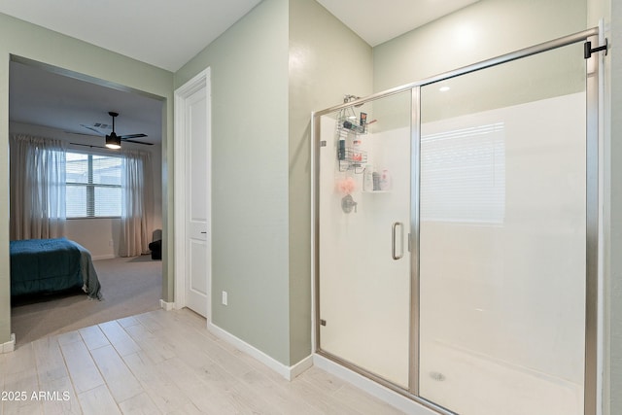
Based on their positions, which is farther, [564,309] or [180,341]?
[180,341]

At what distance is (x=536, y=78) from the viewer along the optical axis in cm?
177

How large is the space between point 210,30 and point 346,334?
9.08 ft

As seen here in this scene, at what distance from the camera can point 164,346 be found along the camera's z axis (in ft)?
7.63

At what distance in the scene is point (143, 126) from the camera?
5.44 metres

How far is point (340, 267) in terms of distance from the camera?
2.29 meters

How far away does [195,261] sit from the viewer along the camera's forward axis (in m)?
3.07

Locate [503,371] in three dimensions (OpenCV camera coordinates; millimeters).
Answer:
(1272, 1083, 1860)

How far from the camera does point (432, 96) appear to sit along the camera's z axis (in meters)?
1.83

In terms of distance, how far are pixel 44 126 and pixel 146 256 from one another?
315 centimetres

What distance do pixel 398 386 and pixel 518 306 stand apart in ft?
3.26

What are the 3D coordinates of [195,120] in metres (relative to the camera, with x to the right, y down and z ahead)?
(-1.23, -0.94, 3.02)

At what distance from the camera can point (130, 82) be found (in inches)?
112

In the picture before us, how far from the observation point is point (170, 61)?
293 centimetres

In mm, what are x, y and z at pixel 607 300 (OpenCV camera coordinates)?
(986, 310, 937)

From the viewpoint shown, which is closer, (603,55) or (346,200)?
(603,55)

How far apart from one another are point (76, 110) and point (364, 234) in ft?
16.2

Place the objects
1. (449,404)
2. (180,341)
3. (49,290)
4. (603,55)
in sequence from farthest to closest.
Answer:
(49,290) > (180,341) > (449,404) > (603,55)

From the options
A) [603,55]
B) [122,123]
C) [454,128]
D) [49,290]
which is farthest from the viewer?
[122,123]

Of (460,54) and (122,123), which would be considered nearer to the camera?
(460,54)

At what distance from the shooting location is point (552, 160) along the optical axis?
177 cm

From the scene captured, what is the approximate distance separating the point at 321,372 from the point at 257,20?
263 centimetres

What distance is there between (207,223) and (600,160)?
104 inches
